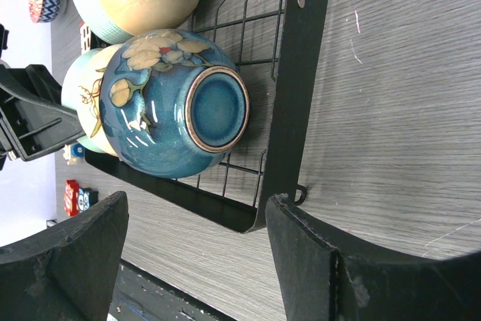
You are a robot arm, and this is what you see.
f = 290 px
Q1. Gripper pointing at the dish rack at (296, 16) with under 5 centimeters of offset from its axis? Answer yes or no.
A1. no

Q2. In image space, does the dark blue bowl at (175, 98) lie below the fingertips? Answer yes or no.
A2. No.

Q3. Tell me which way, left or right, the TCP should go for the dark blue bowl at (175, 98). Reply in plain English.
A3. Pretty sure it's left.

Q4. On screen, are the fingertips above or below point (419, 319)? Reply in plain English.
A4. The fingertips appear above point (419, 319) in the shot.

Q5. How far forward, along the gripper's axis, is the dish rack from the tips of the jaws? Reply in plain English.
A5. Close to 10.0 centimeters.

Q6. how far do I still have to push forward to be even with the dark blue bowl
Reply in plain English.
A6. It's 6.8 centimeters.

